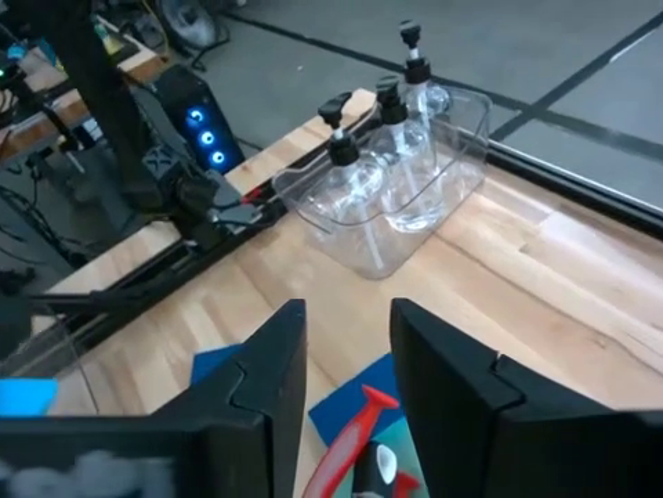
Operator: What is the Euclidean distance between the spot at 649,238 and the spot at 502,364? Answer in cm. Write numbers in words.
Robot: fifty centimetres
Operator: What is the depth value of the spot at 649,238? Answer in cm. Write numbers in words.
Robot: forty-seven centimetres
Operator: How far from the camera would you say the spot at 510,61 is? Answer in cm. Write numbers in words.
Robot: two hundred thirty-six centimetres
